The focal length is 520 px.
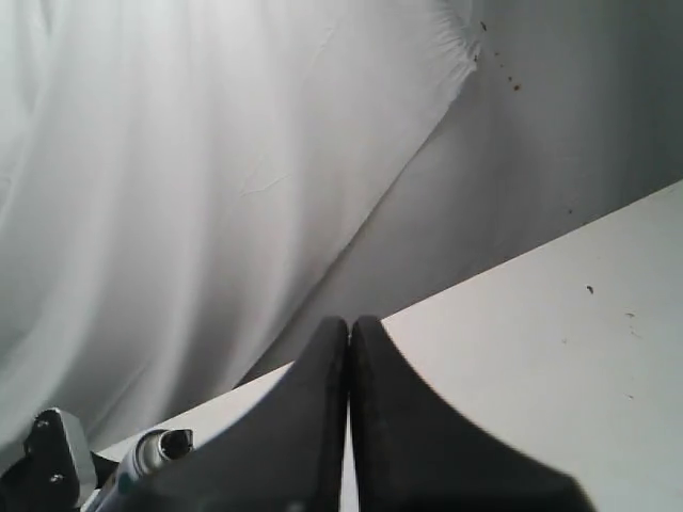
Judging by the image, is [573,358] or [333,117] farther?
[333,117]

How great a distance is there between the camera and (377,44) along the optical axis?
85.2 centimetres

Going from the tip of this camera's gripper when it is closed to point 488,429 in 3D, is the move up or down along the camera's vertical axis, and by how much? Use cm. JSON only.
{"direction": "down", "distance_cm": 14.2}

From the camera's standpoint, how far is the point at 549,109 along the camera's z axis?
0.864m

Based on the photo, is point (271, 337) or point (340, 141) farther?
point (271, 337)

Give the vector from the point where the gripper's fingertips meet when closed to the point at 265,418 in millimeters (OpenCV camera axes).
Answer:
(-12, -8, -46)

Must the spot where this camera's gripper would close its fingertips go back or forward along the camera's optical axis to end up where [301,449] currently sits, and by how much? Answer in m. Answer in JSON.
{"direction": "back", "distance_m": 0.056}

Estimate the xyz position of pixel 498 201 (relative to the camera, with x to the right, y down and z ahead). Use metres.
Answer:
(0.279, -0.058, 0.932)

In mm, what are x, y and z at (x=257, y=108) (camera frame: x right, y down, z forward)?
(-145, -218, 913)

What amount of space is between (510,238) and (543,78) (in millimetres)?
281

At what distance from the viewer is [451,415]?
0.252 feet

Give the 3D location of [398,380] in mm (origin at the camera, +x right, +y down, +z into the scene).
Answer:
(9, 24, 87)

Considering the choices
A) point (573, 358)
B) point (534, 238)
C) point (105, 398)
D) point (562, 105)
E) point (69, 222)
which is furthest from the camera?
point (105, 398)

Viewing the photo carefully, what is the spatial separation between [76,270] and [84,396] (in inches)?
12.37

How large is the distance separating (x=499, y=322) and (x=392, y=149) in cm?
41.1

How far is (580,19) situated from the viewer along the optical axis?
2.674 ft

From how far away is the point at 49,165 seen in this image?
99.9cm

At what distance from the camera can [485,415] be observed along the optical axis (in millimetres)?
491

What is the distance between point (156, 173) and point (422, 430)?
3.195 feet

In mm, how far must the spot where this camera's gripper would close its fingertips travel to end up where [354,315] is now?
950

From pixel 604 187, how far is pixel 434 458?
0.950m

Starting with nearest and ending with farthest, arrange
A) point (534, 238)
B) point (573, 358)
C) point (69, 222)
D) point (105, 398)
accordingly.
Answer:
point (573, 358), point (534, 238), point (69, 222), point (105, 398)

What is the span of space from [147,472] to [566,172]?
2.536 ft

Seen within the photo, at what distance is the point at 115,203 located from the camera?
100.6 cm

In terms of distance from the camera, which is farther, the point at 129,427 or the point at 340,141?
the point at 129,427

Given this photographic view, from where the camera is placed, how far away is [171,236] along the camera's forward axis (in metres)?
1.013

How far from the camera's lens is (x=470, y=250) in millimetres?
978
